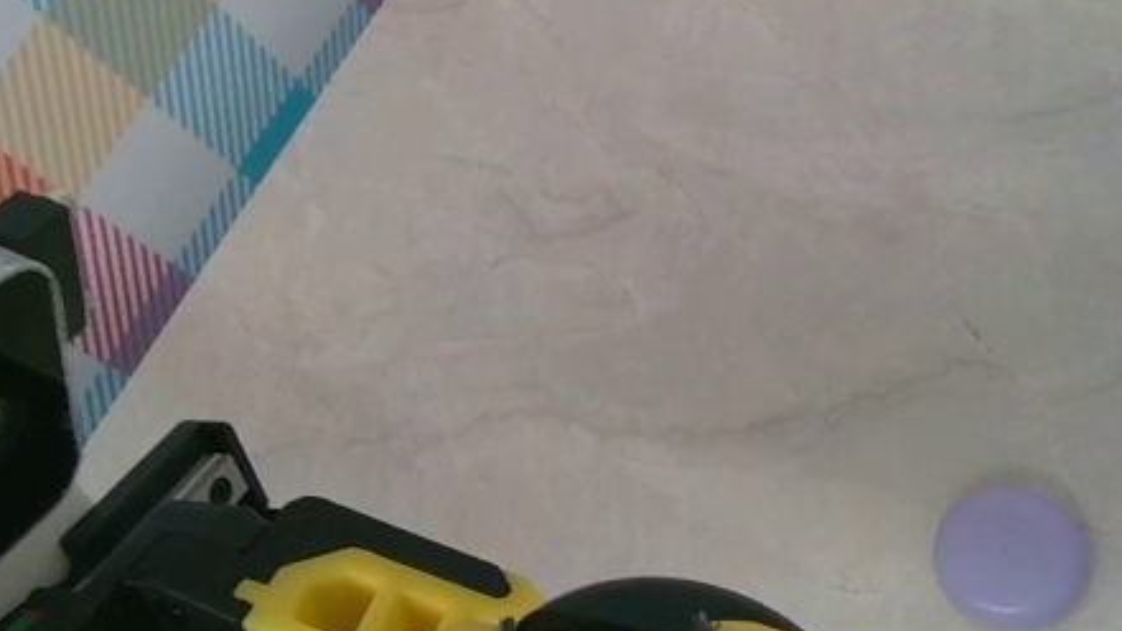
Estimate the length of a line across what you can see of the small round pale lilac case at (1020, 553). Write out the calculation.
Actual size ≈ 5.1 cm
Endpoints: (935, 553), (1095, 553)
Size in pixels = 1095 − 935 = 160 px
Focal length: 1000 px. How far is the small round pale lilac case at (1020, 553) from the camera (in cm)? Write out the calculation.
Distance = focal length × actual size ÷ size in pixels = 1000 × 5.1 ÷ 160 = 31.9 cm
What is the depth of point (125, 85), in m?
0.693
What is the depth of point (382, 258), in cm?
60.8
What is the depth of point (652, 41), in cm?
58.8
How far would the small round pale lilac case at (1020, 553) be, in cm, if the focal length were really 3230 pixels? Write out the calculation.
Distance = focal length × actual size ÷ size in pixels = 3230 × 5.1 ÷ 160 = 103.0 cm
